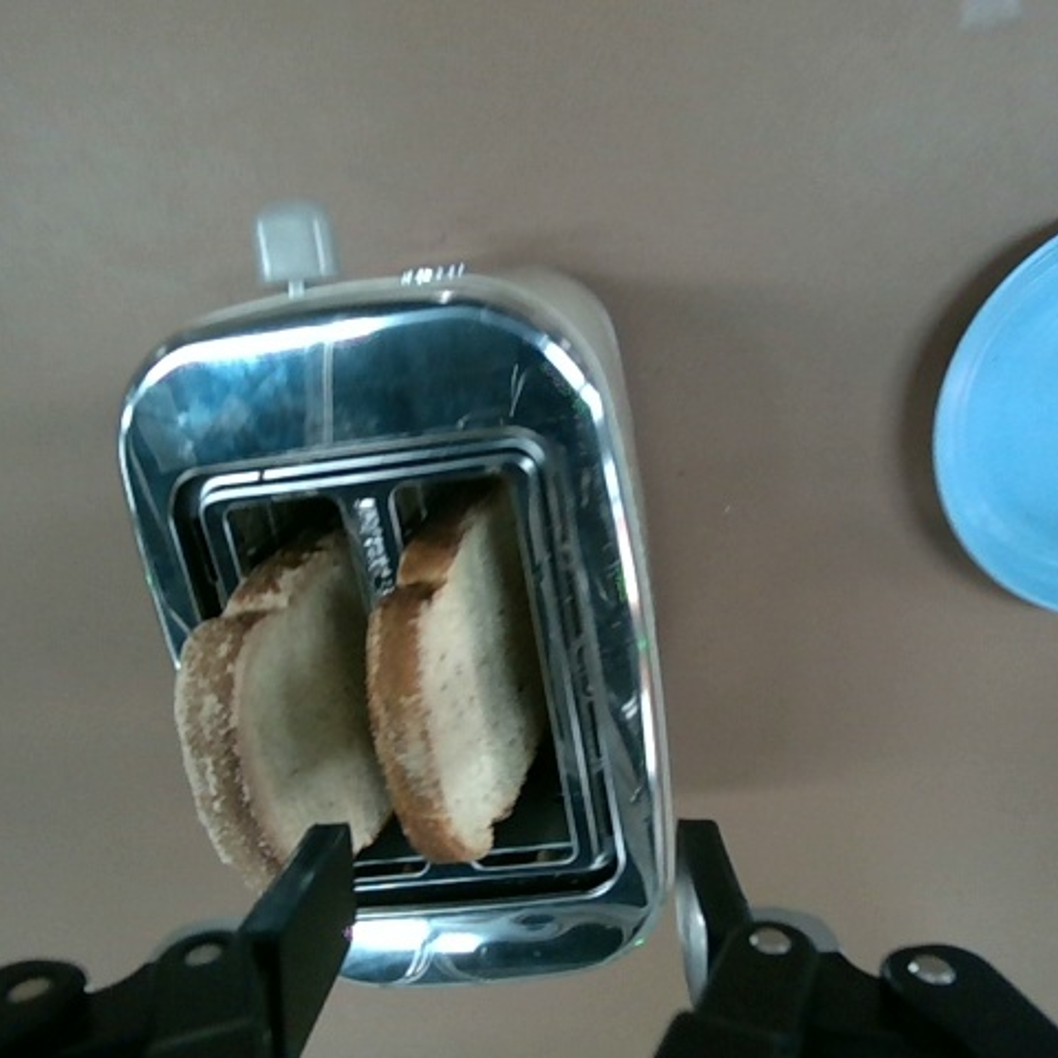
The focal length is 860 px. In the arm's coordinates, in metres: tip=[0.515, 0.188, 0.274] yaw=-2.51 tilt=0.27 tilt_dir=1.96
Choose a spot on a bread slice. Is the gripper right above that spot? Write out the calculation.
Bread slice: at (457, 699)
Where the gripper would land: (556, 622)
Gap right in the picture: about -0.027 m
Gap up in the picture: about -0.011 m
Picture right, in the arm's axes = (cos(yaw), sin(yaw)) = (cos(-2.51), sin(-2.51)) = (-0.807, -0.590)
Picture up, in the arm's axes = (-sin(yaw), cos(yaw)) = (0.590, -0.807)
Move = gap right * picture right + gap up * picture up = -0.027 * (-0.807, -0.590) + (-0.011) * (0.590, -0.807) = (0.015, 0.025) m
New position = tip + move = (0.515, 0.188) + (0.015, 0.025) = (0.530, 0.213) m
Length of the move = sqrt(0.015^2 + 0.025^2) = 0.029 m
Lined up (within 0.02 m)? 0.029 >= 0.02, so no
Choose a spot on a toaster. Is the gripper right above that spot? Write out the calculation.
Toaster: at (320, 406)
Where the gripper would land: (556, 622)
Gap right in the picture: about -0.065 m
Gap up in the picture: about 0.069 m
Picture right, in the arm's axes = (cos(yaw), sin(yaw)) = (cos(-2.51), sin(-2.51)) = (-0.807, -0.590)
Picture up, in the arm's axes = (-sin(yaw), cos(yaw)) = (0.590, -0.807)
Move = gap right * picture right + gap up * picture up = -0.065 * (-0.807, -0.590) + 0.069 * (0.590, -0.807) = (0.093, -0.017) m
New position = tip + move = (0.515, 0.188) + (0.093, -0.017) = (0.608, 0.171) m
Length of the move = sqrt(0.093^2 + (-0.017)^2) = 0.095 m
Lined up (within 0.02 m)? 0.095 >= 0.02, so no
